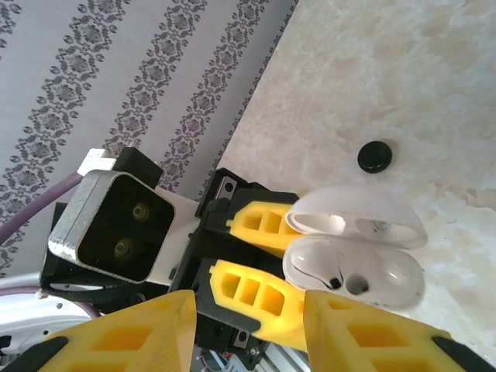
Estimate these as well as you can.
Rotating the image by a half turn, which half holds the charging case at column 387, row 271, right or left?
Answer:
left
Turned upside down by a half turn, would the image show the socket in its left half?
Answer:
yes
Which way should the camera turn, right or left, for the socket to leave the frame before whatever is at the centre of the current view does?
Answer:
left
